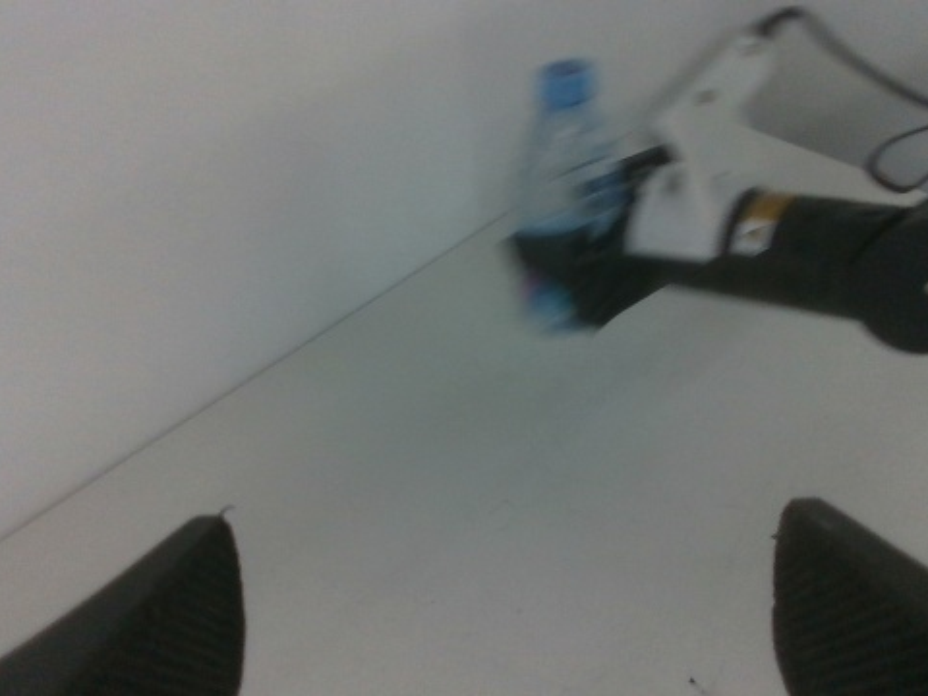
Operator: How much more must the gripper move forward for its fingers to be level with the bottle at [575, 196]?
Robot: Roughly 13.9 in ahead of the tips.
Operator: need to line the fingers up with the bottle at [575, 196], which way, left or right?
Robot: Right, no doubt.
